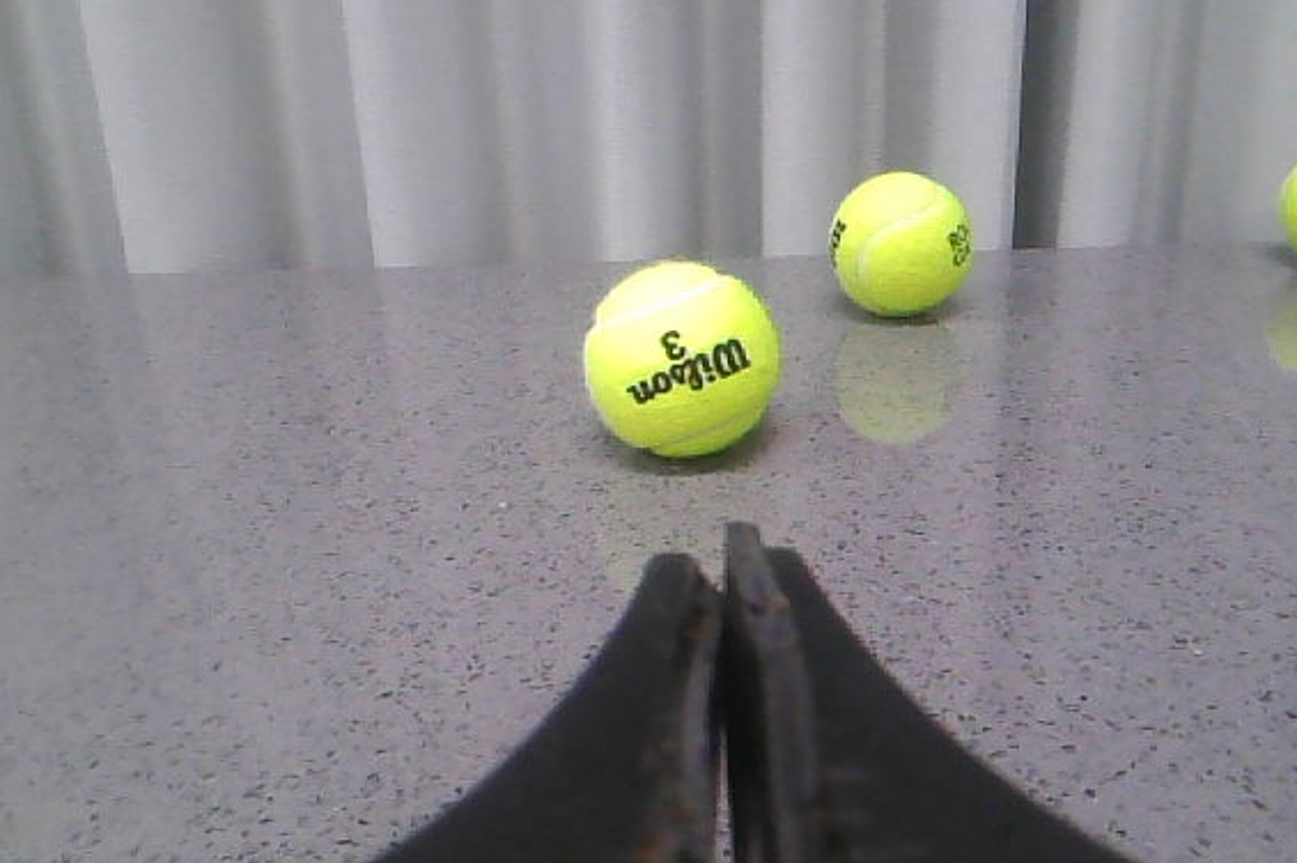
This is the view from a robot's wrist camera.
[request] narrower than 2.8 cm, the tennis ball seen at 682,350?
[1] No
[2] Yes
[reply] [1] No
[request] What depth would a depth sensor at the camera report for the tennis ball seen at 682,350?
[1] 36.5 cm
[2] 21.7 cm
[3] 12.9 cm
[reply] [1] 36.5 cm
